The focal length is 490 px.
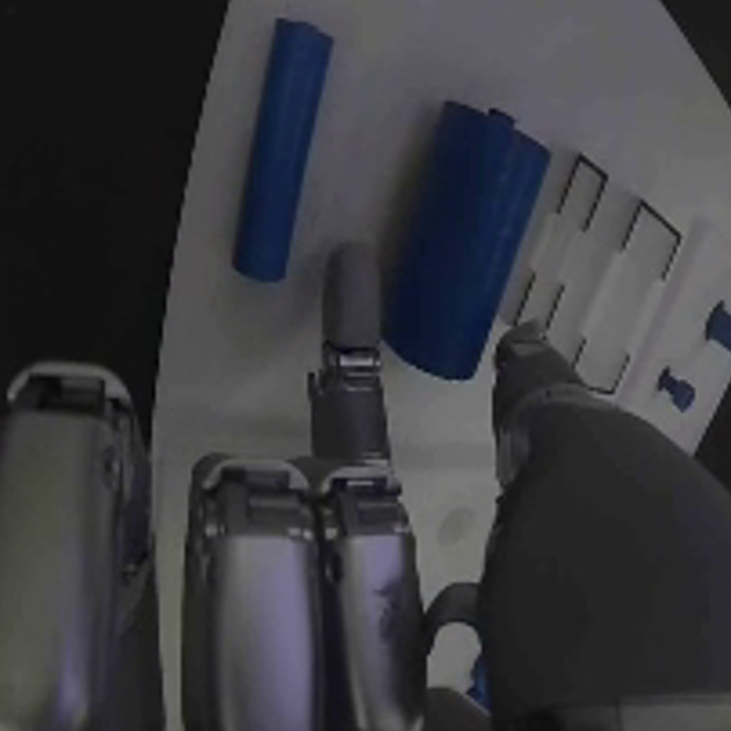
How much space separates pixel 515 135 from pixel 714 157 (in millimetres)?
162

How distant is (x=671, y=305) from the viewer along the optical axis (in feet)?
0.716

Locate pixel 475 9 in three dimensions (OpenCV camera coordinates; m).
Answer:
(0.030, -0.084, 0.127)

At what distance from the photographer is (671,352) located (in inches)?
9.18

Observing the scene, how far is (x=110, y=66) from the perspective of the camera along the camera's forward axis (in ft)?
0.334

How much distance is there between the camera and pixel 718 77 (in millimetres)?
178

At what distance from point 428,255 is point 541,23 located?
0.076m

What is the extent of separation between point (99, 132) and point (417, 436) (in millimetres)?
134

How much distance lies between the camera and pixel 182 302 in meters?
0.128

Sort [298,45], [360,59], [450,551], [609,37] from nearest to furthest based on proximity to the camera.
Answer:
1. [298,45]
2. [360,59]
3. [609,37]
4. [450,551]

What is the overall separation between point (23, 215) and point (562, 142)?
0.546 feet

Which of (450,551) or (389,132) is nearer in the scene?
(389,132)

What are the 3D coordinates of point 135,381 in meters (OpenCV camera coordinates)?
(-0.066, 0.003, 0.133)

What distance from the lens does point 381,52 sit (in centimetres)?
12.2

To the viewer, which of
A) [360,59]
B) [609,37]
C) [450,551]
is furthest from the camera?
[450,551]

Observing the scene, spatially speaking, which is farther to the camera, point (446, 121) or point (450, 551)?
point (450, 551)

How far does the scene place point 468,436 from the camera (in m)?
0.198

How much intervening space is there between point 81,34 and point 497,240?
0.111 metres

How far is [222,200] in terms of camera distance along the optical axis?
12.2 centimetres

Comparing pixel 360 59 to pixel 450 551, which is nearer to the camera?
pixel 360 59

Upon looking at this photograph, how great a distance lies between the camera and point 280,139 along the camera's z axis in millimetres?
108

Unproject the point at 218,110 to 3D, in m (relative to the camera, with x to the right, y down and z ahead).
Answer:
(-0.037, -0.050, 0.113)

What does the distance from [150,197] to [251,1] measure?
0.046 meters
